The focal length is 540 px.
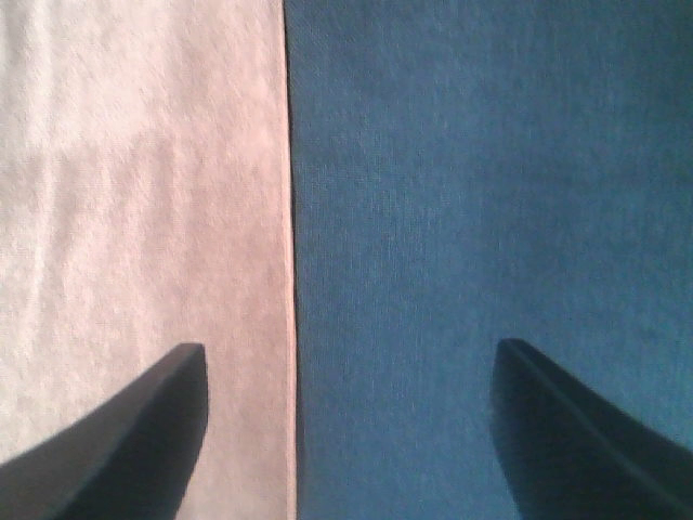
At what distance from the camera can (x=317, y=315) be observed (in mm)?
290

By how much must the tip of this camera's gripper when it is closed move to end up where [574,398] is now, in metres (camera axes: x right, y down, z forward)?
(0.038, -0.005, -0.029)

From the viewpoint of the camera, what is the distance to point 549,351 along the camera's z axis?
25.9 cm

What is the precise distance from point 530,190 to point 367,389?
0.13m

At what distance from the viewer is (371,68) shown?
0.875 ft

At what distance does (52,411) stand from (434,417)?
244 mm

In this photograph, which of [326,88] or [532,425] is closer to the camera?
[532,425]

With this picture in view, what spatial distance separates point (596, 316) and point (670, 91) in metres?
0.10

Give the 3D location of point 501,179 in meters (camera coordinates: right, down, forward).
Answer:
(0.073, -0.029, 0.256)

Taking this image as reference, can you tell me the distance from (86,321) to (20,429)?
0.10 metres

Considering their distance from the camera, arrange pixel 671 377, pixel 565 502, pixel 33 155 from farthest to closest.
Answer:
pixel 33 155 → pixel 671 377 → pixel 565 502

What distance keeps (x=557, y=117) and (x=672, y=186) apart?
5.7 cm

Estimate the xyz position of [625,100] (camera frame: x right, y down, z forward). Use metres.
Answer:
(0.121, -0.061, 0.238)

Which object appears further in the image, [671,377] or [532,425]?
[671,377]

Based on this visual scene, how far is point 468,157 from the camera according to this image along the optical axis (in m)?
0.26

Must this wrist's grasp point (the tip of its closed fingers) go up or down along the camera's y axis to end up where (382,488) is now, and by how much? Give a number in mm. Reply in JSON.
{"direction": "down", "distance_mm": 100}

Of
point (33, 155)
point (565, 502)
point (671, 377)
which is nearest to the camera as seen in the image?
point (565, 502)

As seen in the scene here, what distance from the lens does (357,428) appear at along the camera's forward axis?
29.1 centimetres

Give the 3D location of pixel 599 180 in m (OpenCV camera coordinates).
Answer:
(0.113, -0.027, 0.245)

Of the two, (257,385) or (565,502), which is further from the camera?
(257,385)

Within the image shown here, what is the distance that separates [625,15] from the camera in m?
0.23

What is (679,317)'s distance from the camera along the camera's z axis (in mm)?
242

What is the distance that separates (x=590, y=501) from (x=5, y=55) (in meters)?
0.37

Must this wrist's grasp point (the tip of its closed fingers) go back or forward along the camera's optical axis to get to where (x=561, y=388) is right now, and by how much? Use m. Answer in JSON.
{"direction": "back", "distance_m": 0.026}

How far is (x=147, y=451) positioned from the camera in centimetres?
9.0

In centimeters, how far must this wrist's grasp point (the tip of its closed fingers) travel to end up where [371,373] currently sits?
16.9

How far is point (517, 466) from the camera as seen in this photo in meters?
0.11
